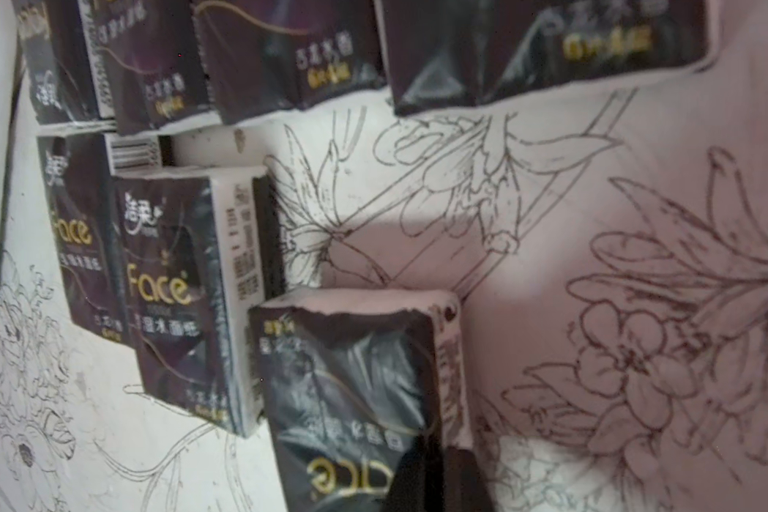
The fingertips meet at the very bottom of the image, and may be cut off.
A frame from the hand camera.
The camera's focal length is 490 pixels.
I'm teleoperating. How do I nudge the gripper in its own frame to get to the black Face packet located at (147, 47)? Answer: Left by 6.8 centimetres, up by 6.6 centimetres, forward by 5.4 centimetres.
